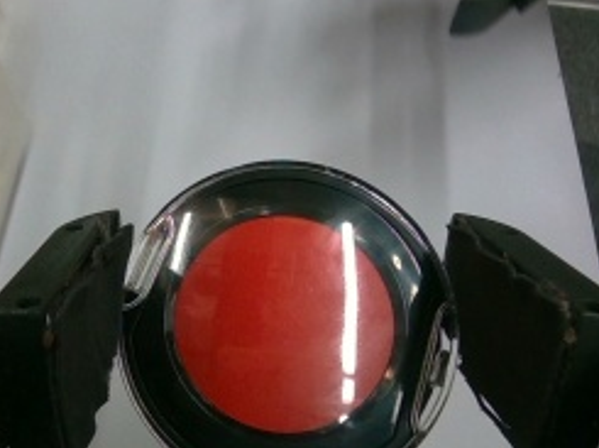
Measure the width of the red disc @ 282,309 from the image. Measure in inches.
~1.3 inches

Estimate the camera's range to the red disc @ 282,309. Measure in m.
~0.082 meters

